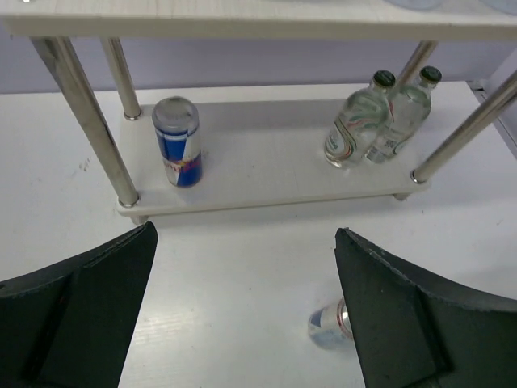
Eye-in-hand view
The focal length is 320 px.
Relative to the gripper, how far over to the left or right is the leg near (56, 52)?
143 mm to the left.
find the forward offset of the can near (174, 115) from the fingertips along the tool axis
About 217 mm.
if the hand moves 75 mm straight ahead, does it still fall short of the leg near (56, 52)
Answer yes or no.
Yes.
Where does the can near (174, 115) sit, left or right, with respect to the gripper?
Left.
